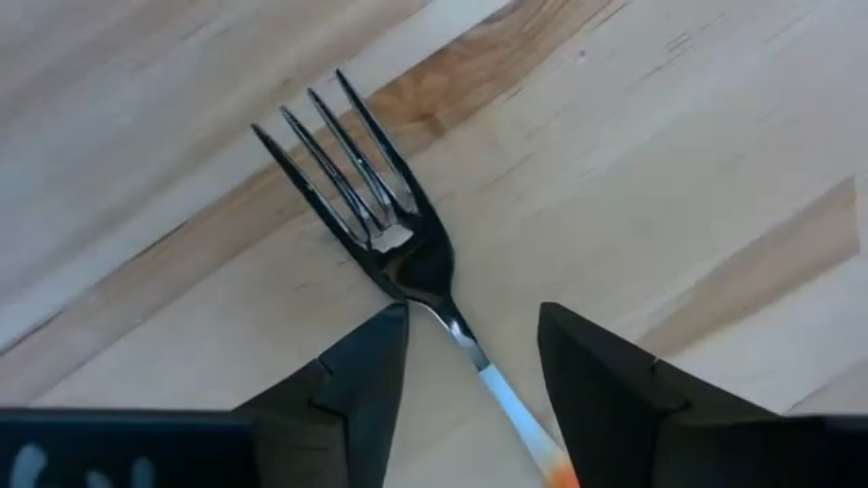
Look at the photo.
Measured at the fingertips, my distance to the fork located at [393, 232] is 3 cm.
